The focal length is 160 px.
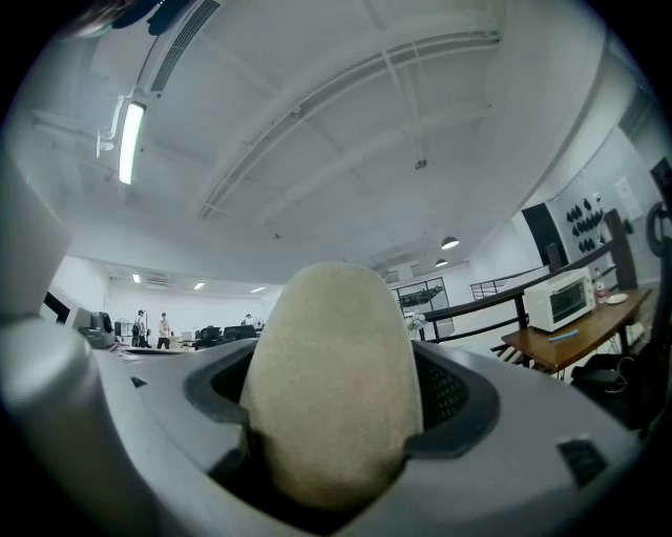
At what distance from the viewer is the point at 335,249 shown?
17.541 ft

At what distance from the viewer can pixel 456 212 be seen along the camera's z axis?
12.611 ft

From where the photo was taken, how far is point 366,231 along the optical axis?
4554mm

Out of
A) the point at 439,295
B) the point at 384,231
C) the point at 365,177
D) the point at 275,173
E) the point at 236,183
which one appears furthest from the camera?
the point at 439,295

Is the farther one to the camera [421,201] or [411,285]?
[411,285]

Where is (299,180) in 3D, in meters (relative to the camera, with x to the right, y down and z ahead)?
(-0.702, -1.610, 2.730)

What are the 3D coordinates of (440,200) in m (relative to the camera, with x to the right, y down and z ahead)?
(2.632, -1.674, 3.458)

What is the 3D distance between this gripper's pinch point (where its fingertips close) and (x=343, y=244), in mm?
5091

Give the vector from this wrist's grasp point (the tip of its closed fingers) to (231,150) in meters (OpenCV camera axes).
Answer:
(-1.453, -1.660, 1.554)

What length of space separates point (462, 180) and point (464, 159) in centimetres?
62.1

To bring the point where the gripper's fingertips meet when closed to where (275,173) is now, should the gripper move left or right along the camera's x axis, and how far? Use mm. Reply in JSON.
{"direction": "left", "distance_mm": 1071}

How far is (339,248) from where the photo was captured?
17.393ft

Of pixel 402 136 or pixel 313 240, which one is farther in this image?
pixel 313 240

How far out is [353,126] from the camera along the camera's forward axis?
73.18 inches

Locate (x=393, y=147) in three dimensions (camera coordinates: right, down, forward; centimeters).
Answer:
(94.0, -200.1, 221.2)

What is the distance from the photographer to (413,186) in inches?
119.90

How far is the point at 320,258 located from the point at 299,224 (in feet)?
5.593

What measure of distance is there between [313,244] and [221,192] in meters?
3.062

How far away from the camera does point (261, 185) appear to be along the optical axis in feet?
8.581

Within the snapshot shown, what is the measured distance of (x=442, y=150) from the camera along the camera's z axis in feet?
7.165

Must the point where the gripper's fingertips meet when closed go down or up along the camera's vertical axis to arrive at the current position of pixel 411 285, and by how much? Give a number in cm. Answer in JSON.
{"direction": "down", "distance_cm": 78.6}

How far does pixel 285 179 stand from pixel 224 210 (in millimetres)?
1443

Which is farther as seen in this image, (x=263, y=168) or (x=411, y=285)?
(x=411, y=285)

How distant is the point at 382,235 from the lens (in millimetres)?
4814

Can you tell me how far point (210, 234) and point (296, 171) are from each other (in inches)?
95.92

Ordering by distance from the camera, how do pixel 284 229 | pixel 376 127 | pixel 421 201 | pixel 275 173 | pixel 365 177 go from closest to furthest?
1. pixel 376 127
2. pixel 275 173
3. pixel 365 177
4. pixel 421 201
5. pixel 284 229

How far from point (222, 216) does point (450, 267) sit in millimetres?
7933
